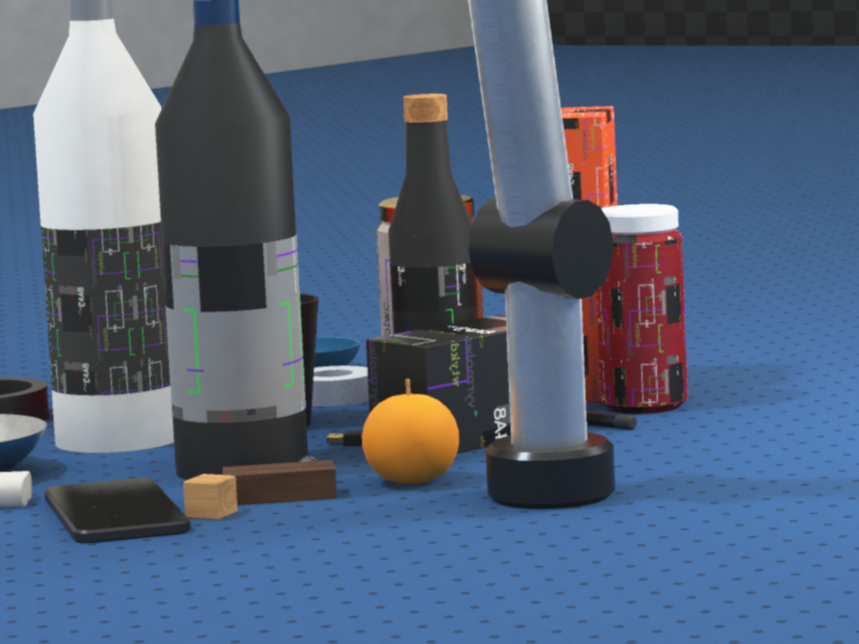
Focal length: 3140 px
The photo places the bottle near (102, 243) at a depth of two hundred fourteen centimetres.
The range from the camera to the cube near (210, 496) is one hundred ninety-three centimetres.
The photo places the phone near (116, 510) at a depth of one hundred ninety-three centimetres.
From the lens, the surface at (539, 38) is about one hundred eighty-eight centimetres away.
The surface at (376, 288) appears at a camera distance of two hundred ninety-one centimetres.
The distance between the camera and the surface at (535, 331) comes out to one hundred ninety-one centimetres.
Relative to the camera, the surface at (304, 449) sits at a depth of two hundred seven centimetres.
